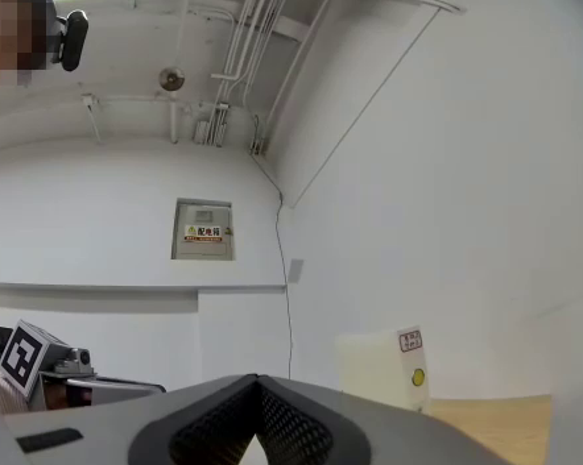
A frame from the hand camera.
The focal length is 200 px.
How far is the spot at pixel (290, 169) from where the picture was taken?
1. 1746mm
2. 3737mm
1. 1746mm
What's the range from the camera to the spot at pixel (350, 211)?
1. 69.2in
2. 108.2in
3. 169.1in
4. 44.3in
4. 44.3in
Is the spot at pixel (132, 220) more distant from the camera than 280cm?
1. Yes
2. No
2. No
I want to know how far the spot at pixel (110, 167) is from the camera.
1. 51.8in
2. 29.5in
1. 51.8in
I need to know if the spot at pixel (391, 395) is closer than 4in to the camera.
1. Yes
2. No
2. No
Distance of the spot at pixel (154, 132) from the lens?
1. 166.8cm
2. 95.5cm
1. 166.8cm
